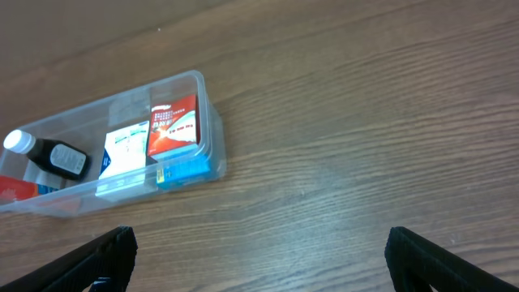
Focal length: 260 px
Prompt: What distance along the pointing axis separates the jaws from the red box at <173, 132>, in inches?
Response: About 10 inches, forward only.

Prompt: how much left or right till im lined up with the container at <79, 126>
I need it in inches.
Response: Roughly 11 inches to the left.

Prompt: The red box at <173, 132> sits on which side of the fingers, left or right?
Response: Left!

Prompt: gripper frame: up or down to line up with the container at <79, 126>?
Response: Move down.

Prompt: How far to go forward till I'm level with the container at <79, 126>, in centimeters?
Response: 31 centimeters along the approach axis.

